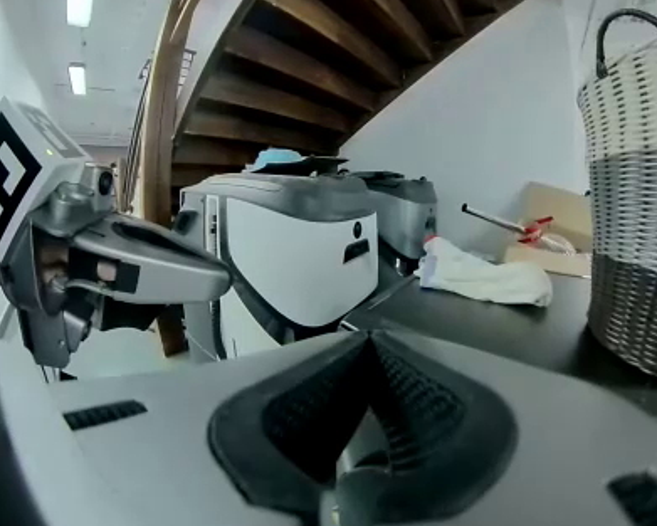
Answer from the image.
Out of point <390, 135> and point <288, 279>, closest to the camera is point <288, 279>.
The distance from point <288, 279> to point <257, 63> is 1.055 m.
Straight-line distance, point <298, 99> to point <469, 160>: 1.215 m.
